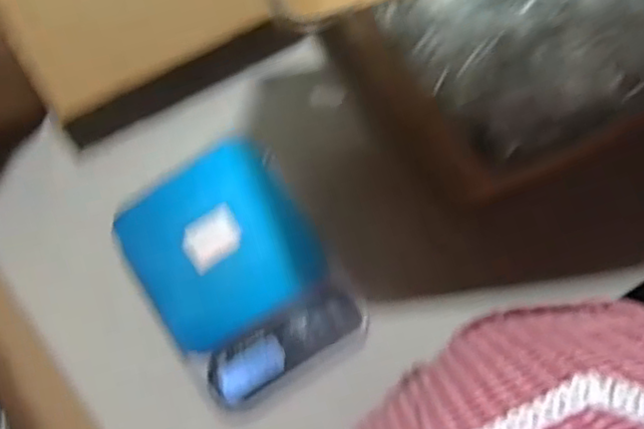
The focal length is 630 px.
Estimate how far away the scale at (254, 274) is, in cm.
51.2
